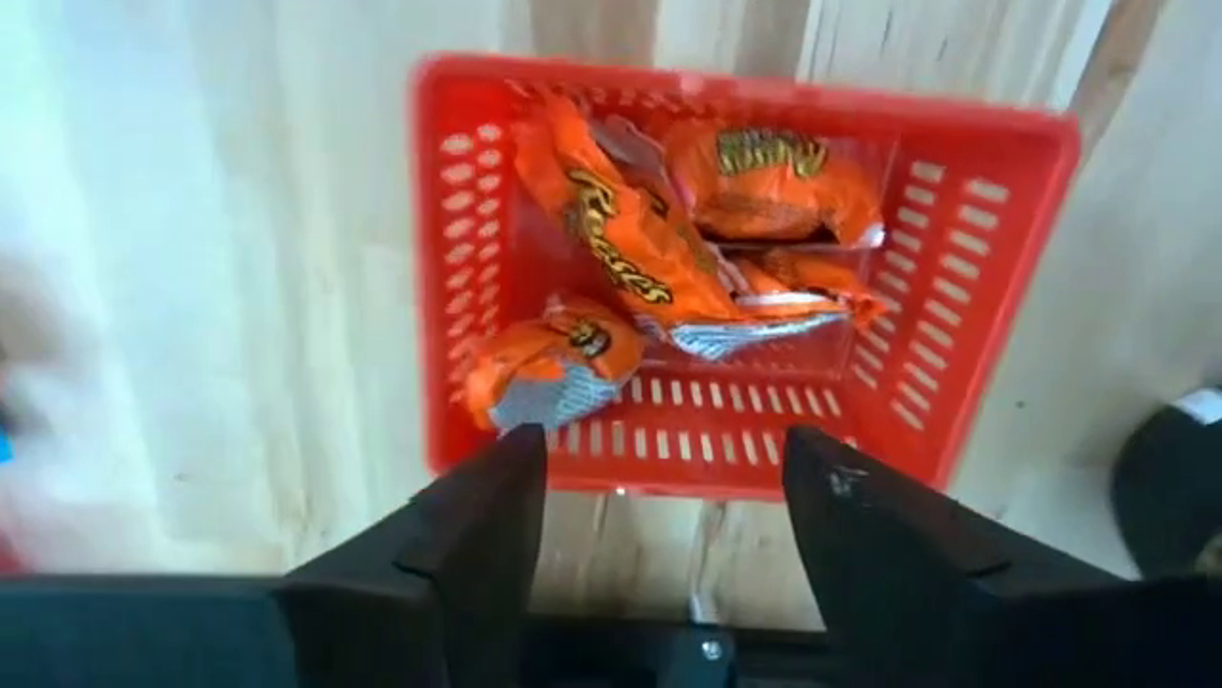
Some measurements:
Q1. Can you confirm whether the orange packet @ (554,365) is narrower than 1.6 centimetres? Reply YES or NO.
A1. NO

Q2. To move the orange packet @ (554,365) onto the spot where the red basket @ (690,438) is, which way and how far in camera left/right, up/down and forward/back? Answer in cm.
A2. right 4.1 centimetres / down 2.3 centimetres / forward 1.8 centimetres

